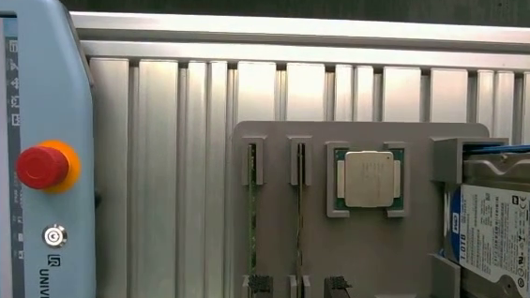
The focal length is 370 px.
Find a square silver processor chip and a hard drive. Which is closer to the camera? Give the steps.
Square silver processor chip: pixel (369, 168), depth ≈ 28.3 cm
Hard drive: pixel (516, 209), depth ≈ 20.7 cm
Comparison: 20.7 < 28.3
Closer to the camera: hard drive
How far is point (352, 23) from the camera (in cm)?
30.3
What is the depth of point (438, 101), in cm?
30.5
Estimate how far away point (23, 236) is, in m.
0.263
